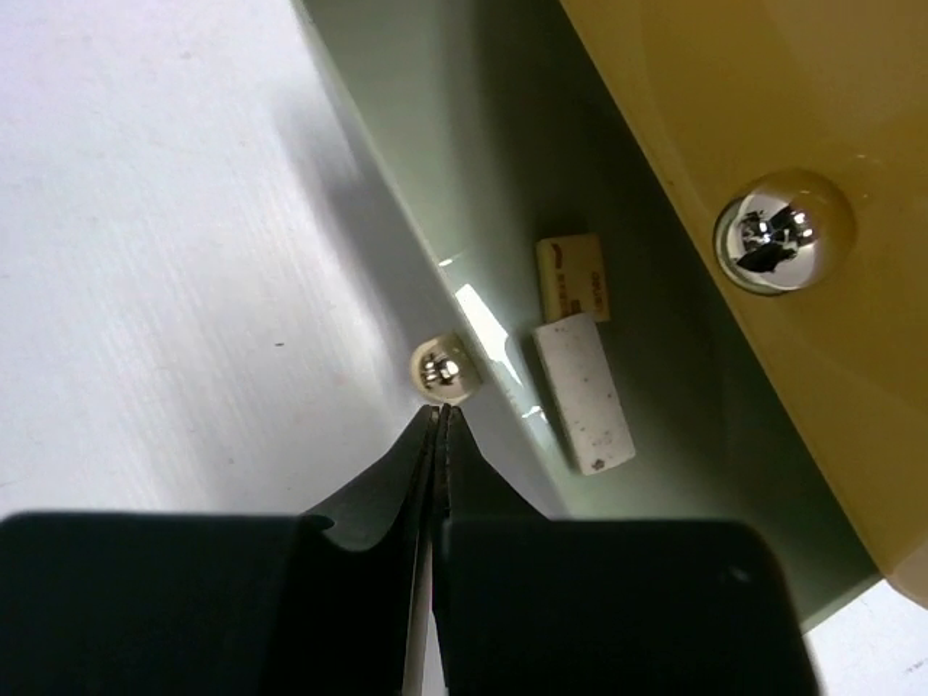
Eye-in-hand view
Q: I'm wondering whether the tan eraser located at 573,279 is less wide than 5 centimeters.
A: Yes.
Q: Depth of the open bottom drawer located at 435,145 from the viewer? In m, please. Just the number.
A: 0.188
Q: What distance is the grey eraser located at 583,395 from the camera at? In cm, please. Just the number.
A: 19.5
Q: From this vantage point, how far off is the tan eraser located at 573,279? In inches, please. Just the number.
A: 8.0
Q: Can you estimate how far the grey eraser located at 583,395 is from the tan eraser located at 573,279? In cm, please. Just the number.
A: 4.2
